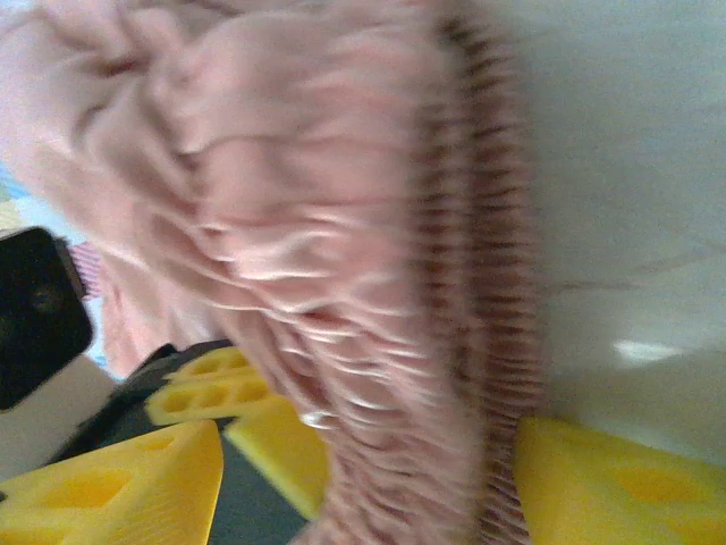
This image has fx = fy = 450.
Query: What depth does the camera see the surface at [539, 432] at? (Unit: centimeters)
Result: 8.1cm from the camera.
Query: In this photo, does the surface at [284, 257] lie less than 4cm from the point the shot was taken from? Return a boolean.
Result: False
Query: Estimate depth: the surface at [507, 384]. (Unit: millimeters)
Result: 88mm or so.
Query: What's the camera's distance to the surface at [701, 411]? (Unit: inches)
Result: Close to 2.6in.
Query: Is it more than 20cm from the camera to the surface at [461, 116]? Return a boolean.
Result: False
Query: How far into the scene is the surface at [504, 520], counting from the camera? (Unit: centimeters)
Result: That's 9.5cm.
